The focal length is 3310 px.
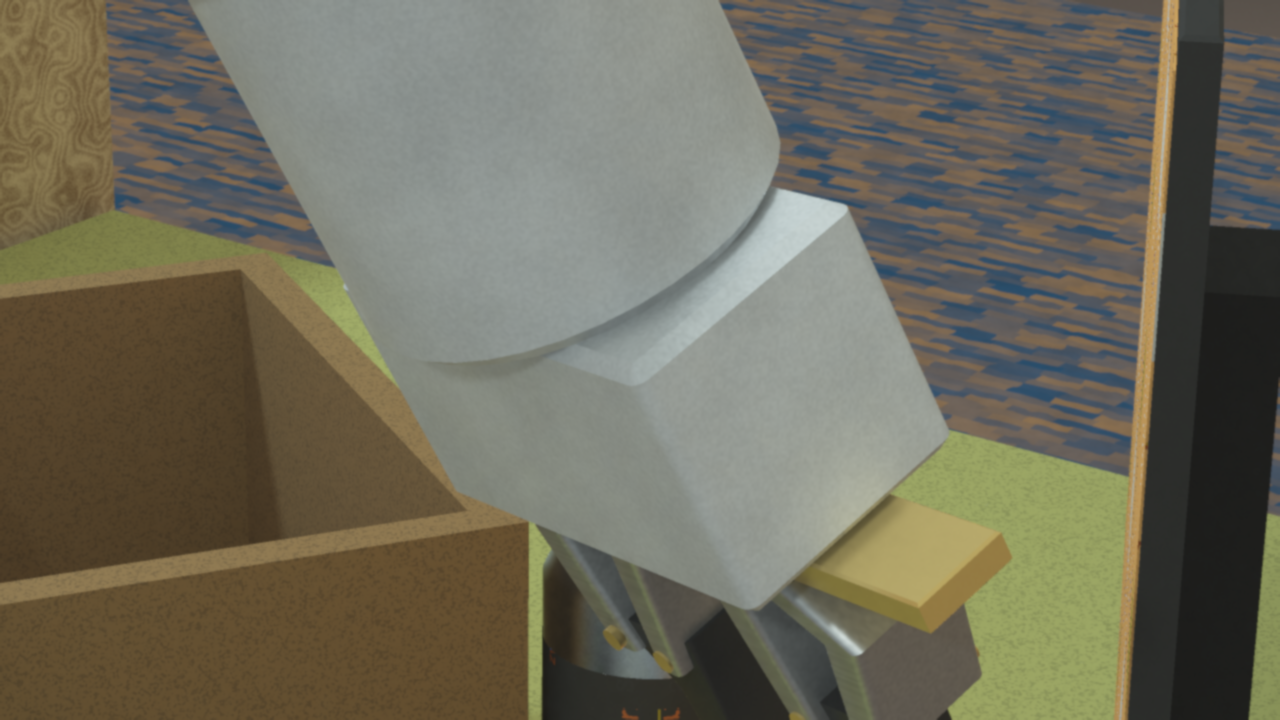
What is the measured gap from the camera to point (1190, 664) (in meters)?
0.885

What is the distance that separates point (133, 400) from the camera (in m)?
1.184

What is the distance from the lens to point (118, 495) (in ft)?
3.919

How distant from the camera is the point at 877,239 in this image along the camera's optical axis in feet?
14.802

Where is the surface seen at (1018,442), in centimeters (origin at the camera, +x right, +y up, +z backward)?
(43.8, -9.6, -383.7)

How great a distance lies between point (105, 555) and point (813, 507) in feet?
2.412

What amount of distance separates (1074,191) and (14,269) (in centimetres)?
318.2

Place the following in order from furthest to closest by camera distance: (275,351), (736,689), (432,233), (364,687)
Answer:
1. (275,351)
2. (364,687)
3. (736,689)
4. (432,233)

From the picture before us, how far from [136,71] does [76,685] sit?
4.371 m

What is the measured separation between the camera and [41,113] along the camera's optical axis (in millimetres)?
1734

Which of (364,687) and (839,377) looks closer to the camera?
(839,377)

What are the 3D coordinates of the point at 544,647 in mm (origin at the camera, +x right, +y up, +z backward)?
(-29, -88, -1012)

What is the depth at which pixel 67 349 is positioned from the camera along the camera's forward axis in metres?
1.168

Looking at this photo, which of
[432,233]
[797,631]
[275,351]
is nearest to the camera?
[432,233]

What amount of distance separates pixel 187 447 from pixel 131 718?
262 mm

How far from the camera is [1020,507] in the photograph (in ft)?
4.665

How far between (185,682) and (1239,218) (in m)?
3.805

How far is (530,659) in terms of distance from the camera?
1277 mm

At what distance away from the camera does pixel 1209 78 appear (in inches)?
23.25

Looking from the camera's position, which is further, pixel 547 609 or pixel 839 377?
pixel 547 609

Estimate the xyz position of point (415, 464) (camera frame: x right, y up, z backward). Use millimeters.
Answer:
(-70, -32, -1026)

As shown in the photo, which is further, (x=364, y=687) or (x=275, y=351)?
(x=275, y=351)

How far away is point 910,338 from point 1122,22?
1611 mm
